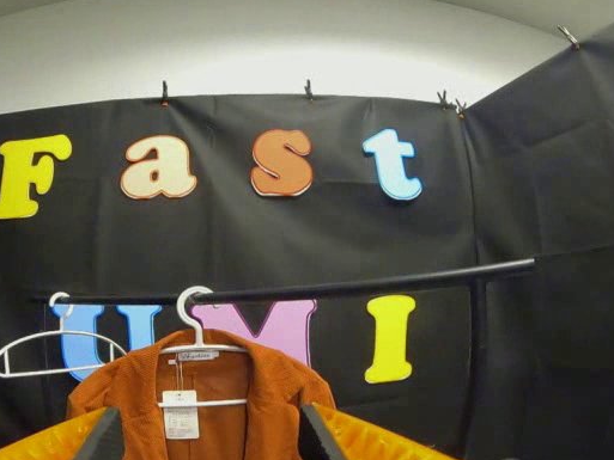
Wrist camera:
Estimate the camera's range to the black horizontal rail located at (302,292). Approximately 43 cm.
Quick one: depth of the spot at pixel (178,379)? Somewhere near 48 cm.
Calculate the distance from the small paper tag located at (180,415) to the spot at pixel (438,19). Close to 271 cm.
